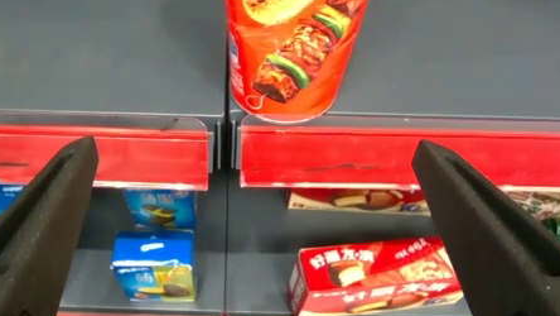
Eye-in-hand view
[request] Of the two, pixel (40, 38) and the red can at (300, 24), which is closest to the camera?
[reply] The red can at (300, 24).
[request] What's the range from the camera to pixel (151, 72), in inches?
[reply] ~10.4 in.
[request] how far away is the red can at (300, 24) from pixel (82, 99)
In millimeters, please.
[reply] ~143 mm.
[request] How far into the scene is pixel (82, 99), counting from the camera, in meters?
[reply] ~0.245 m.
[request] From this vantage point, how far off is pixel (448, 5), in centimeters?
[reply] ~32.9 cm.
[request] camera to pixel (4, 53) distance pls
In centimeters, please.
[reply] ~26.1 cm.
